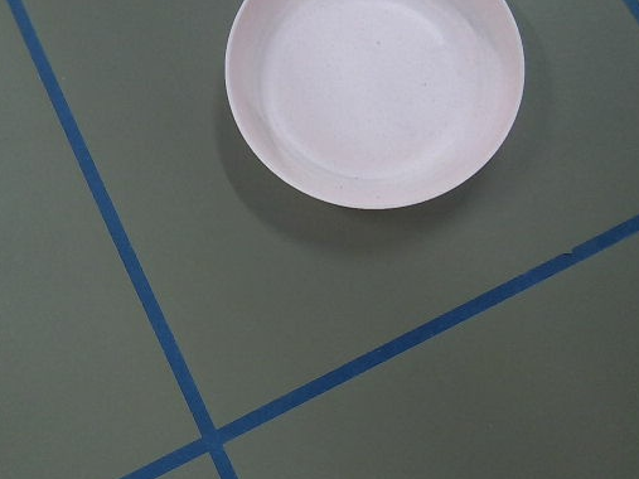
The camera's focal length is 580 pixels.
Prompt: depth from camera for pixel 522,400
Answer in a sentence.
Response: The z-distance from the camera to pixel 522,400 is 15.2 inches.

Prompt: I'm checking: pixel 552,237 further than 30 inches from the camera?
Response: nope

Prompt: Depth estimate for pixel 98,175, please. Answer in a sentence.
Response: From the viewpoint of this photo, pixel 98,175 is 16.3 inches away.

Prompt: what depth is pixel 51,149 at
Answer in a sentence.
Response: The depth at pixel 51,149 is 16.4 inches.

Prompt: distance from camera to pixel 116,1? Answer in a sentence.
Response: The distance from the camera to pixel 116,1 is 17.3 inches.

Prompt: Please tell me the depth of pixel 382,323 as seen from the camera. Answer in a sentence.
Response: Looking through the camera, pixel 382,323 is about 15.6 inches away.

